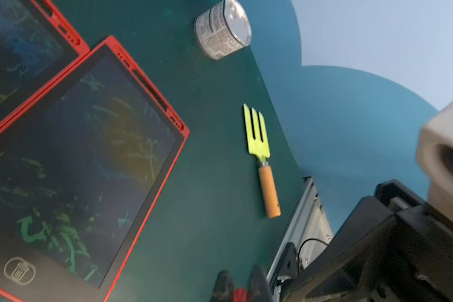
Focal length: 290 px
Give me the depth of the green fork.

around 513 mm

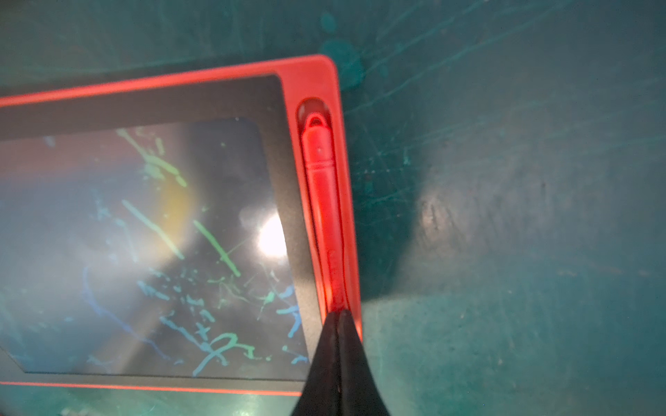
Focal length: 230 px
Give me the depth of the stylus.

around 68 mm

